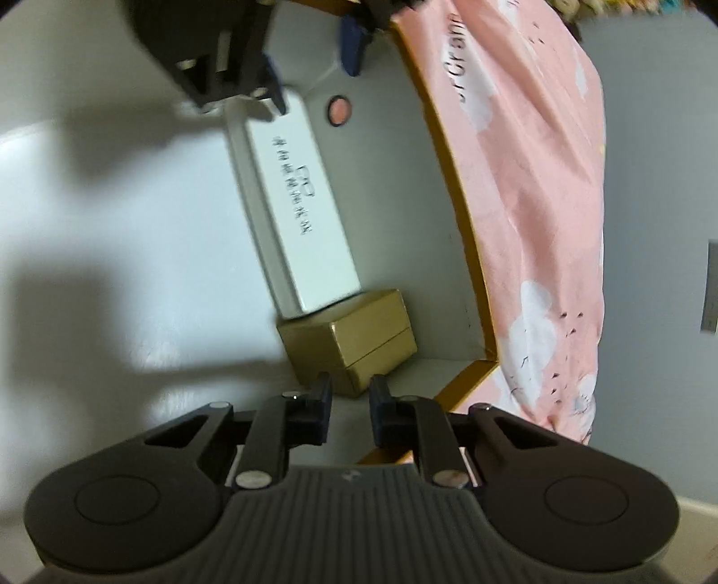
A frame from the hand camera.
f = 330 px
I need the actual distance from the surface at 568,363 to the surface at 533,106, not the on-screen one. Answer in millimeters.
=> 444
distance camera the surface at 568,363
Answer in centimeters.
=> 52.0
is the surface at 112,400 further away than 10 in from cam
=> No.
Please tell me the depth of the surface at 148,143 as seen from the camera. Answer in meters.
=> 0.154
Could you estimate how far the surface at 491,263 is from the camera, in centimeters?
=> 33.3
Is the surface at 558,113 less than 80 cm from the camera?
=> Yes.
